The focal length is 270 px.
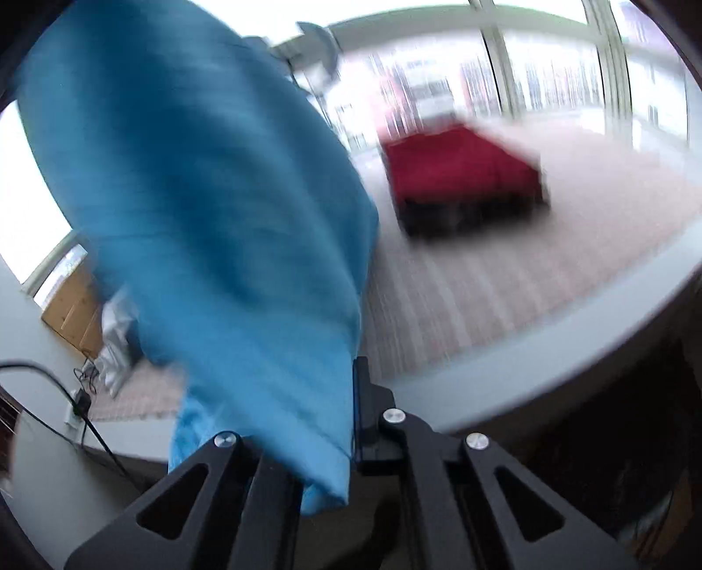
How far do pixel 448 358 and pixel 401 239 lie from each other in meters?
0.201

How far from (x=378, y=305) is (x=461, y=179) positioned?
0.207m

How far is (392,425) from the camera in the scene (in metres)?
0.078

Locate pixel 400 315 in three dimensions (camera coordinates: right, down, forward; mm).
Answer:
(55, 25, 295)

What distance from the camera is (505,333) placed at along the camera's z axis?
229 millimetres

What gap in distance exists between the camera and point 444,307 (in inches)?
10.97

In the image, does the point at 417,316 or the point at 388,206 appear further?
the point at 388,206

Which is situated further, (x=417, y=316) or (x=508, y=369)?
(x=417, y=316)

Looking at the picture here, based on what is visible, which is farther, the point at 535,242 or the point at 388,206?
the point at 388,206

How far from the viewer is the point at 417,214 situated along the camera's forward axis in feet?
1.175

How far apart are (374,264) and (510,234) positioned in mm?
191

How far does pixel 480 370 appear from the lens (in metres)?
0.218

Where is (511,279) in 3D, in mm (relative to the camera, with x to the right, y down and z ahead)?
(180, -14, 264)

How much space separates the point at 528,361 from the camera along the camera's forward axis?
200mm

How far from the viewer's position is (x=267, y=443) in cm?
6.6

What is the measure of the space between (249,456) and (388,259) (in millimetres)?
322

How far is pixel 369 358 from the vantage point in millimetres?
272
